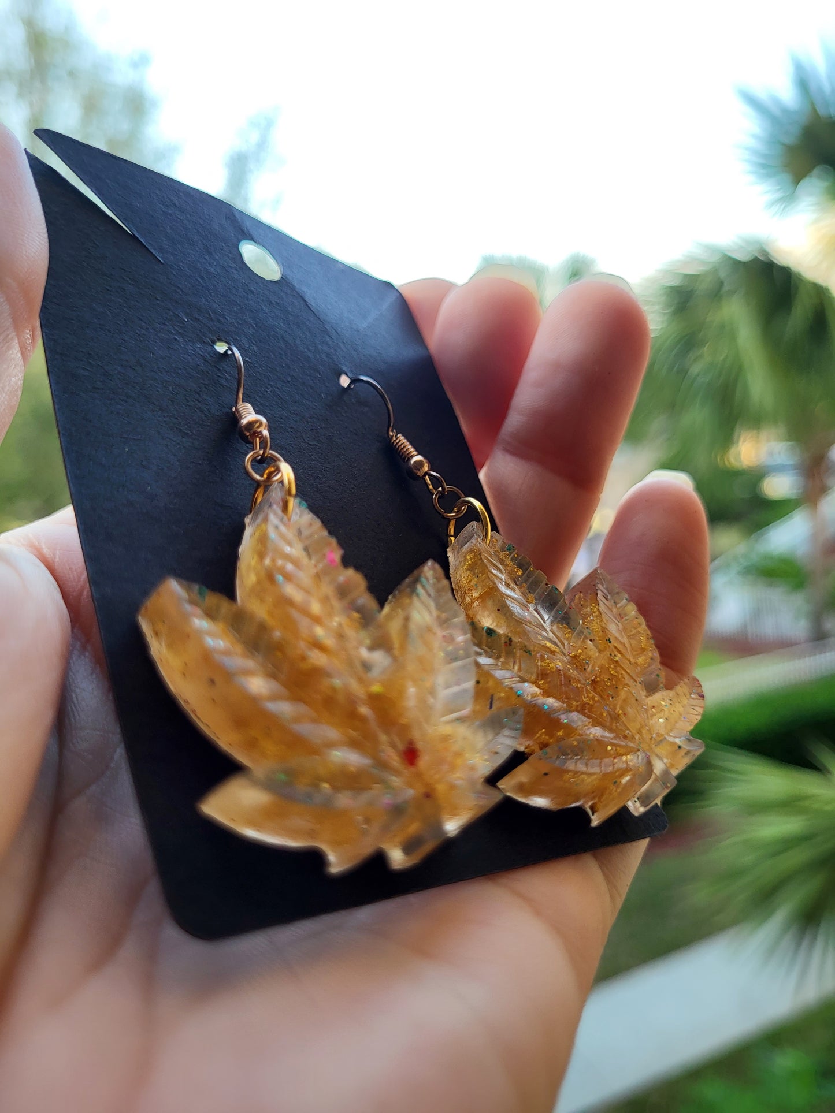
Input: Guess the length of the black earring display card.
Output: 82 mm
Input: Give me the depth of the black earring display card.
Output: 116 mm
